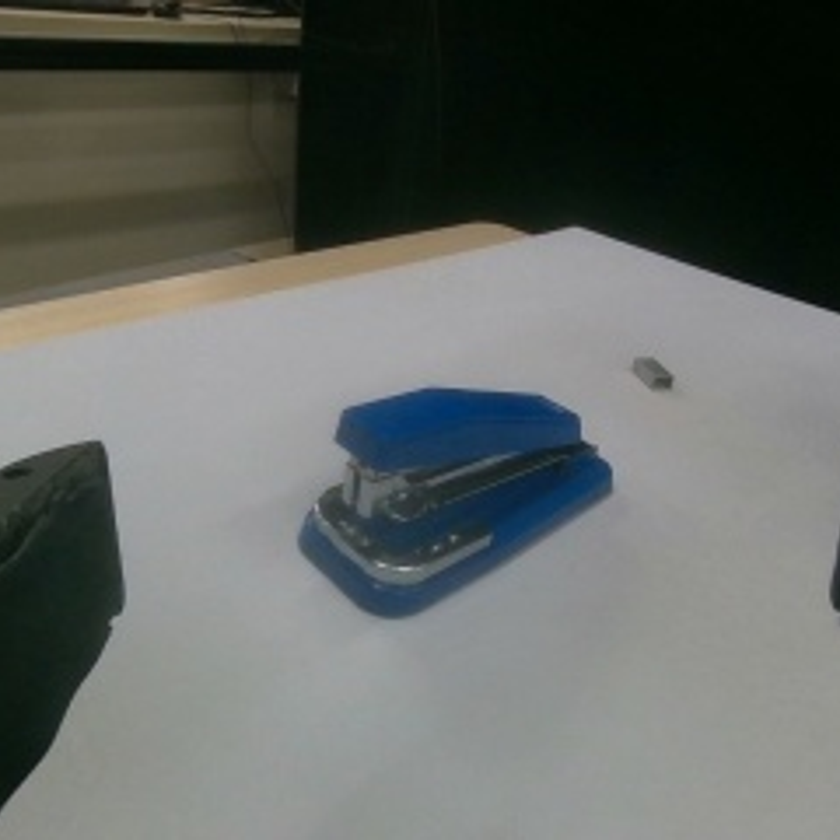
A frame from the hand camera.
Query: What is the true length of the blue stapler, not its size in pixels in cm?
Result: roughly 11.3 cm
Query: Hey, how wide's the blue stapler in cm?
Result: roughly 7.1 cm
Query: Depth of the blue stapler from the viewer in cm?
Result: roughly 28.2 cm
